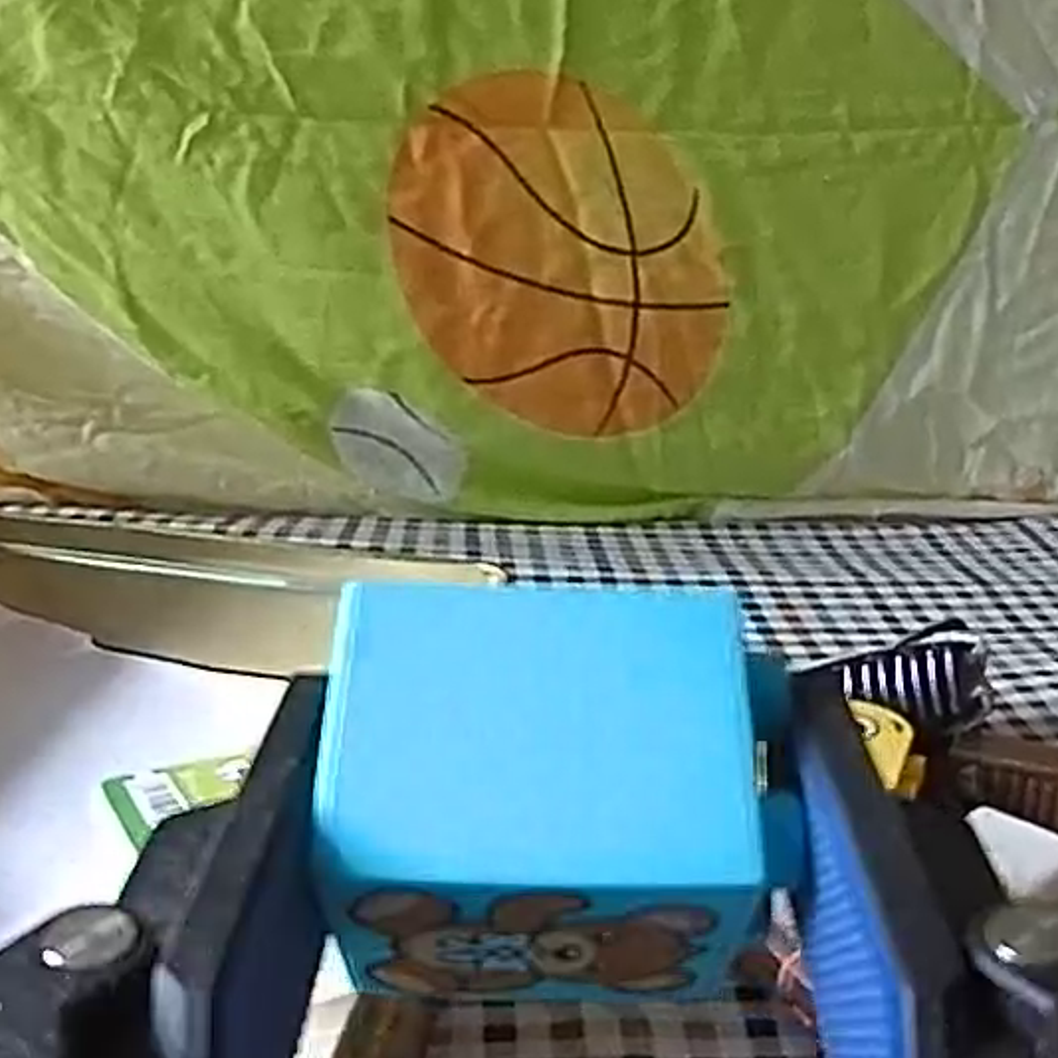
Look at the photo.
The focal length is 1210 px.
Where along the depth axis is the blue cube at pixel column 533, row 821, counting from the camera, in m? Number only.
0.095
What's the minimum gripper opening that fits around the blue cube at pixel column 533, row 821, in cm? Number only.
3.7
